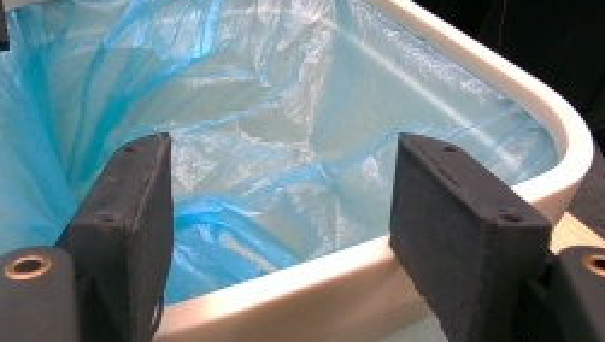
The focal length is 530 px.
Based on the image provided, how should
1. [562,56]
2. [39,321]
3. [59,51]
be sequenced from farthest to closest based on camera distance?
1. [562,56]
2. [59,51]
3. [39,321]

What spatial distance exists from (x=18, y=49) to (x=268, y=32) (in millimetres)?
113

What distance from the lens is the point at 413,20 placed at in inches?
8.20

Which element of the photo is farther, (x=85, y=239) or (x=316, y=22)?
(x=316, y=22)

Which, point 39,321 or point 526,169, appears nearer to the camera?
point 39,321

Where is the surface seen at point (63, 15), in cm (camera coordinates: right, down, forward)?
(-9.7, -6.3, 20.0)

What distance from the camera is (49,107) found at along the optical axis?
209 millimetres

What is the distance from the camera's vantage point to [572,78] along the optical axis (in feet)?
5.622

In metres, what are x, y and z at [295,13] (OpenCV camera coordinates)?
(-0.004, -0.077, 0.252)

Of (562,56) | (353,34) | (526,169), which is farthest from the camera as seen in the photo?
(562,56)

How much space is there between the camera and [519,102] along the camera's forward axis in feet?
0.584

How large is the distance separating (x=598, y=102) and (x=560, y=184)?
1829 millimetres

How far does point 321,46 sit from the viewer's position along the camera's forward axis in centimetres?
25.0

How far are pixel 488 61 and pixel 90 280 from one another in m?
0.157

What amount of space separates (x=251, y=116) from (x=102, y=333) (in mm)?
185

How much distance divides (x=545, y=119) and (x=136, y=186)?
0.136 metres

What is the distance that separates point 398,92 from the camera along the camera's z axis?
8.69 inches

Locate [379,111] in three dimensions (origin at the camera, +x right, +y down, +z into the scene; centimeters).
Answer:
(3.2, -2.6, 23.1)

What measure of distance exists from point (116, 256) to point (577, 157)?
119mm

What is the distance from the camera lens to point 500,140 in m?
0.187

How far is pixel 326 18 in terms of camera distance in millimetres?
247

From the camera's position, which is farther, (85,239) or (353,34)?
(353,34)

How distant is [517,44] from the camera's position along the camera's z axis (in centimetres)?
175.8
